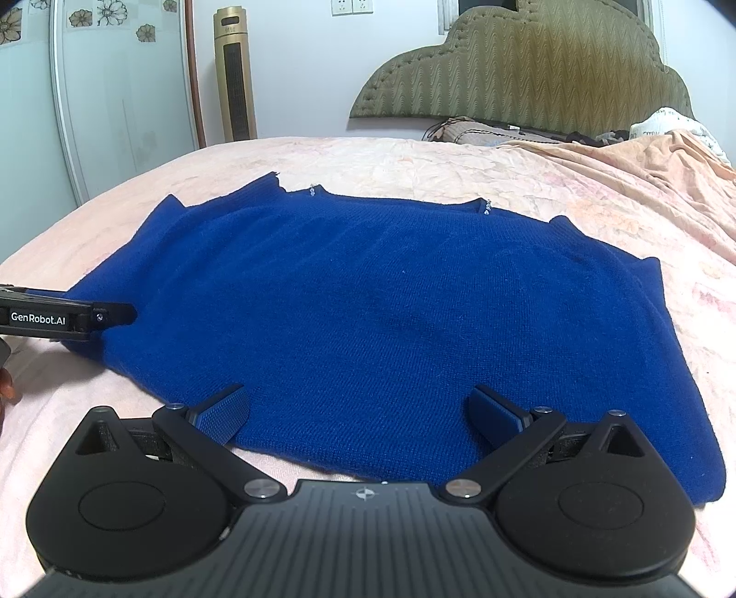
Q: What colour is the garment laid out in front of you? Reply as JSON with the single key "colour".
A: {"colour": "blue"}
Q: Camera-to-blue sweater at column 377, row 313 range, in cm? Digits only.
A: 18.3
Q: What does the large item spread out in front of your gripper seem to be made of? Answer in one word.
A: Fabric
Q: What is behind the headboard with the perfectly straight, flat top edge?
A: Its top edge is curved, with a wall behind it.
